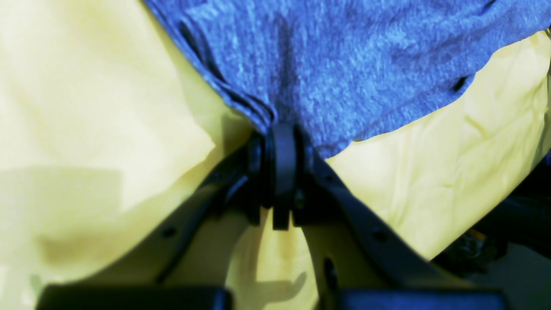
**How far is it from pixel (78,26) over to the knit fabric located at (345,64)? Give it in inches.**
4.5 inches

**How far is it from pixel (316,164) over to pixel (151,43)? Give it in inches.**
3.1 inches

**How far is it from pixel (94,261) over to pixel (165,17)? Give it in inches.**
4.0 inches

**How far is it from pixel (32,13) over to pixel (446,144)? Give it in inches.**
10.1 inches

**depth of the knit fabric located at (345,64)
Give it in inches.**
5.0 inches

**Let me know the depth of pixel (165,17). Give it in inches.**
3.4 inches

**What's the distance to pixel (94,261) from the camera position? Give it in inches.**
3.7 inches

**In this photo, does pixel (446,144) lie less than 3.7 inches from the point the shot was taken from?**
no

